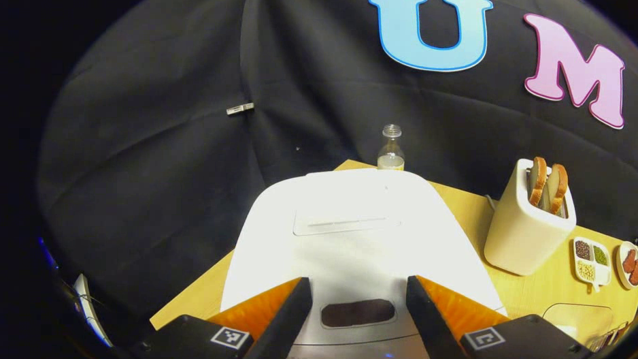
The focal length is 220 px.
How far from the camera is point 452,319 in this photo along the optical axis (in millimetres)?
74

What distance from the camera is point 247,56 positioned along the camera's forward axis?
655mm

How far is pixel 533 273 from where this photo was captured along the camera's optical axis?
0.718 ft

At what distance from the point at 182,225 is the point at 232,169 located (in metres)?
0.312

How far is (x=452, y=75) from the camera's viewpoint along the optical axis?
1.295ft

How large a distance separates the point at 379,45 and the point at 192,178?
0.755m

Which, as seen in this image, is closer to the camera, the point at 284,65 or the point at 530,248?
the point at 530,248

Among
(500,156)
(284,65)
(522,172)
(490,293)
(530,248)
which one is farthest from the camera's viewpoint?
(284,65)

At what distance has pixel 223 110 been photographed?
2.317 ft

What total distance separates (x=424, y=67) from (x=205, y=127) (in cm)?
70.9

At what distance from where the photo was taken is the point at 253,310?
10.1cm

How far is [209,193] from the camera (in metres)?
0.750

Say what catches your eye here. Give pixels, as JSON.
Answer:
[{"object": "dark oval panel", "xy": [358, 313]}, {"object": "white rice cooker", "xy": [349, 228]}]

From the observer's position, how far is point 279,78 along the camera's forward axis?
0.676m

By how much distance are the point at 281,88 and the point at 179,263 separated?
32.81 inches

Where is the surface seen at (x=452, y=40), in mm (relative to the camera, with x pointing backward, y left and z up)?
(-341, -290, 390)

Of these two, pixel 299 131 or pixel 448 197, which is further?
pixel 299 131

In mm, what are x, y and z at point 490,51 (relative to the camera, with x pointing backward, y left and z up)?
(-296, -369, 355)
